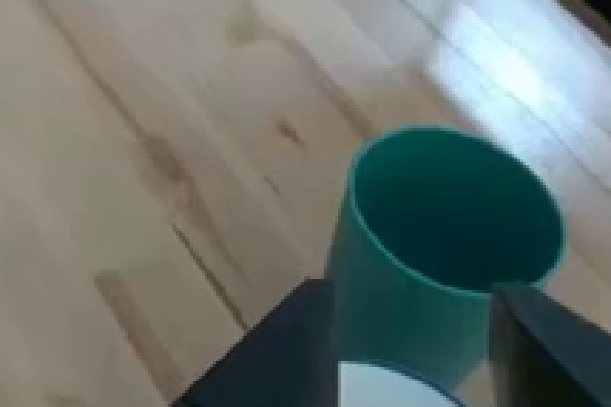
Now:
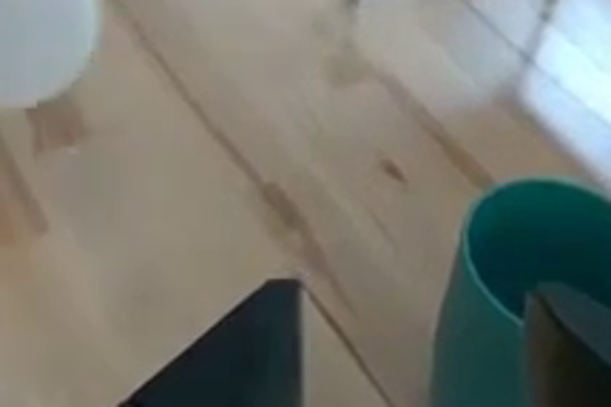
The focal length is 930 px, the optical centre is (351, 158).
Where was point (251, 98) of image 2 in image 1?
[141, 50]
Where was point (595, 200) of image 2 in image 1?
[491, 153]
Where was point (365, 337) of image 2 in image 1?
[248, 297]
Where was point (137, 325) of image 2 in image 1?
[0, 277]
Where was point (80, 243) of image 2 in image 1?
out of view
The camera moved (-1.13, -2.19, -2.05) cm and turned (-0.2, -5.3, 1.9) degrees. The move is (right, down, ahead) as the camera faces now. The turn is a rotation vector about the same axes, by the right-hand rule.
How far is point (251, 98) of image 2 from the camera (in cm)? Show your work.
Match in image 1: (141, 50)
Lens distortion: small
Without the rotation = (141, 50) rotated by (0.2, 5.3, -1.9) degrees = (226, 54)
Disparity in y = 54 - 98 = -44 px
Pixels from centre = 54 - 158 = -104 px
Depth = (focal length · move down - pixels from centre · move ahead) / disparity = (930 · (-2.19) - (-104) · (-2.05)) / (-44) = (-2036.7 - 213.2) / (-44) = -2249.9 / (-44) = 51.1 cm
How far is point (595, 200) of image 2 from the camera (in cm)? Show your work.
Match in image 1: (491, 153)
Lens distortion: small
Without the rotation = (491, 153) rotated by (0.2, 5.3, -1.9) degrees = (580, 143)
Disparity in y = 143 - 200 = -57 px
Pixels from centre = 143 - 158 = -15 px
Depth = (focal length · move down - pixels from centre · move ahead) / disparity = (930 · (-2.19) - (-15) · (-2.05)) / (-57) = (-2036.7 - 30.75) / (-57) = -2067.45 / (-57) = 36.3 cm
